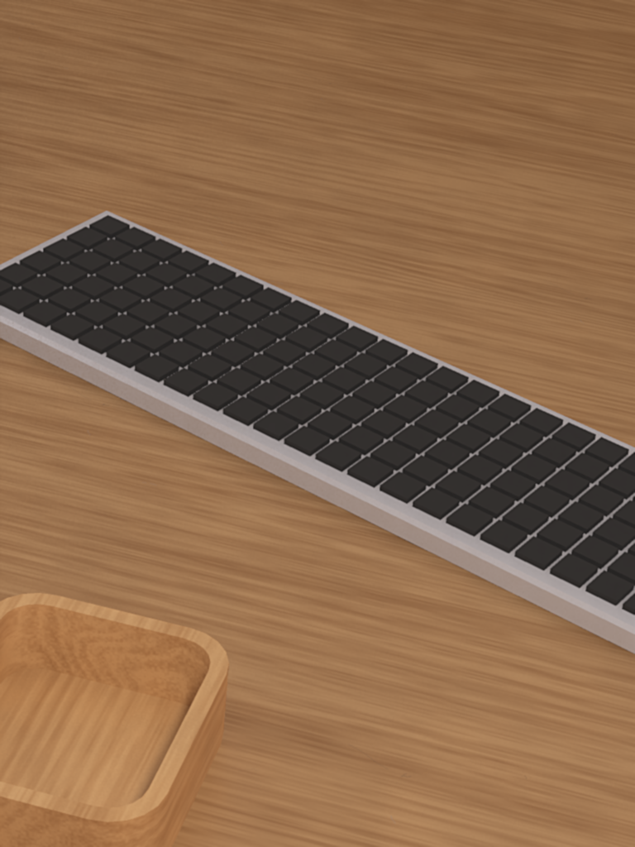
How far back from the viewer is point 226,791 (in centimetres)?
89.0

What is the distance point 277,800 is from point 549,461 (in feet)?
0.875

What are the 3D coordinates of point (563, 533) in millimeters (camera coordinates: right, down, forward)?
(114, 51, 1029)

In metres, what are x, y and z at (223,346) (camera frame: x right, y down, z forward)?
(-0.048, -0.039, 1.141)

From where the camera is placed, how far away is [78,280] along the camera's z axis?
118.9 centimetres

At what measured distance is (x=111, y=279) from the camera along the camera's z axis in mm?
1189

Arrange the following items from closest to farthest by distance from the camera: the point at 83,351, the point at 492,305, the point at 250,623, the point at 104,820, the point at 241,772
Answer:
the point at 104,820 < the point at 241,772 < the point at 250,623 < the point at 83,351 < the point at 492,305

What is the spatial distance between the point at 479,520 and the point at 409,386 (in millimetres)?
120

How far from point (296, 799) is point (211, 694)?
2.18 inches

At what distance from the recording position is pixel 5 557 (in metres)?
1.007

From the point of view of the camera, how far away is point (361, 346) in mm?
1153

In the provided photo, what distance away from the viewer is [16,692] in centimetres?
92.5

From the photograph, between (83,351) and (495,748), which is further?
(83,351)

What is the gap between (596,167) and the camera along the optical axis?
1390 millimetres

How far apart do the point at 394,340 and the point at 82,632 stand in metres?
0.310

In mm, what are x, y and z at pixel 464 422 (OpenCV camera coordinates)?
(73, -1, 1107)

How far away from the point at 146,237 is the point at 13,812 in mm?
475

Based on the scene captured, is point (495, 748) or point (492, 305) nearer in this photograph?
point (495, 748)

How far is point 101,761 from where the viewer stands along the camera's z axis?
895 millimetres

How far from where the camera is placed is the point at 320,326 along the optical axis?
3.828ft

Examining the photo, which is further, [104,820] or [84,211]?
[84,211]

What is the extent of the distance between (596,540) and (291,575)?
143 millimetres

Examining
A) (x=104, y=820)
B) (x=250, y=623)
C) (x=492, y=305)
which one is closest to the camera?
(x=104, y=820)
